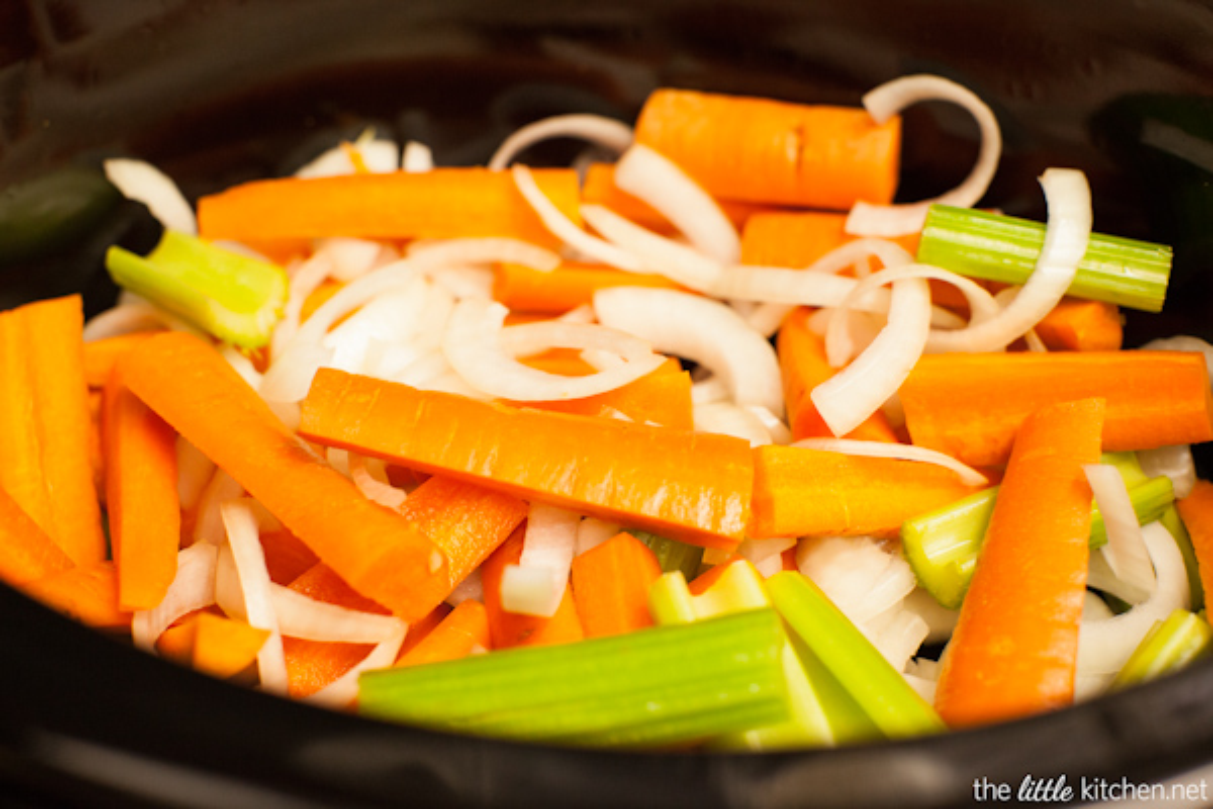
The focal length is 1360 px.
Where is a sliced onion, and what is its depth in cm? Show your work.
Pixel: (510, 373)
Edges: (443, 340), (649, 373)
Size in the image = √((649 − 443)² + (373 − 340)²) = 209 px
Physical size ≈ 4.2 cm
Distance = focal length × physical size ÷ size in the image = 1360 × 4.2 ÷ 209 = 27.3 cm
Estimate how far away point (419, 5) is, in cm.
32.5
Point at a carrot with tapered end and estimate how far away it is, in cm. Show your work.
Pixel: (546, 454)
Edges: (304, 401), (749, 498)
Size in the image = √((749 − 304)² + (498 − 401)²) = 455 px
Physical size ≈ 8.3 cm
Distance = focal length × physical size ÷ size in the image = 1360 × 8.3 ÷ 455 = 24.8 cm
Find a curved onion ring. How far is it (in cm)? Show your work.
Pixel: (698, 338)
Edges: (599, 290), (781, 383)
Size in the image = √((781 − 599)² + (383 − 290)²) = 204 px
Physical size ≈ 4.5 cm
Distance = focal length × physical size ÷ size in the image = 1360 × 4.5 ÷ 204 = 30.0 cm
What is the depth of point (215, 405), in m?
0.260
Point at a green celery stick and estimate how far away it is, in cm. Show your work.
Pixel: (601, 686)
Edges: (358, 706), (779, 674)
Size in the image = √((779 − 358)² + (706 − 674)²) = 422 px
Physical size ≈ 6.6 cm
Distance = focal length × physical size ÷ size in the image = 1360 × 6.6 ÷ 422 = 21.3 cm
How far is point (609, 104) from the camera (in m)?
0.340
